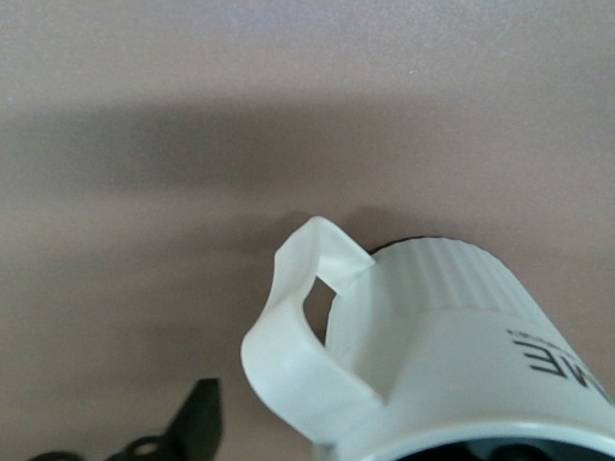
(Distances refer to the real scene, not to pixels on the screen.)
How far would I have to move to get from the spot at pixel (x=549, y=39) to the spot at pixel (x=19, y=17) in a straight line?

6.7 in

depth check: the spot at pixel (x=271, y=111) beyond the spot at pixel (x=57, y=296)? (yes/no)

No

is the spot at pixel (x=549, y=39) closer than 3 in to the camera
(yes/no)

No

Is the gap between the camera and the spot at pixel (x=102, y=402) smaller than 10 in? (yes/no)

Yes

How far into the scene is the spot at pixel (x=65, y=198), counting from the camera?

7.0 in

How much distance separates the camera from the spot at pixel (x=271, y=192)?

6.7 in

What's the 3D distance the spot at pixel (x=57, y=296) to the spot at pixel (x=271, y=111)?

4.6 in

